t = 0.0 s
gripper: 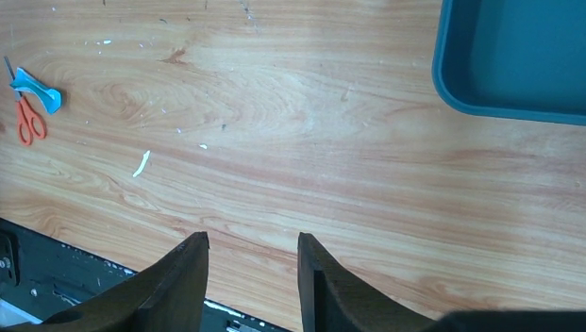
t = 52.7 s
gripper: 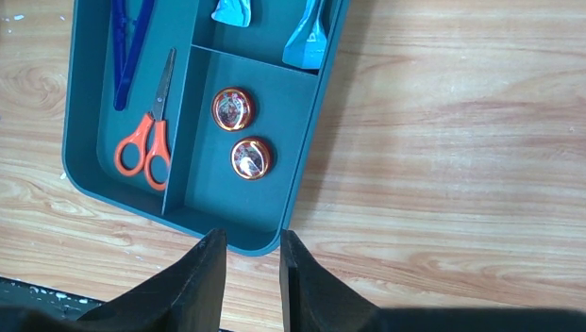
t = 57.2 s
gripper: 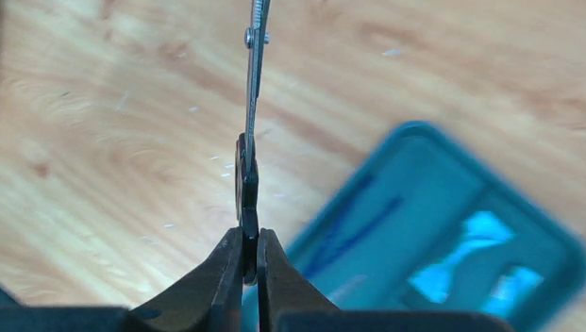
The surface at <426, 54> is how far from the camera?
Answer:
321mm from the camera.
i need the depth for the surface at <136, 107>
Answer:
Approximately 359mm.
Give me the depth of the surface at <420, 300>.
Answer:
That's 294mm.
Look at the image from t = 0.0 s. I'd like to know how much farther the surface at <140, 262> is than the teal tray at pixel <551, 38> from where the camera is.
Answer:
Looks like 165mm.
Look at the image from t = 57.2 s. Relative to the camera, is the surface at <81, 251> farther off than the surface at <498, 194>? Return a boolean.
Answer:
True
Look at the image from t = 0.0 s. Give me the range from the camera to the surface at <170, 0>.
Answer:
Somewhere near 302mm.
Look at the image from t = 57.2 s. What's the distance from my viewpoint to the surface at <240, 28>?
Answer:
Maybe 351mm.
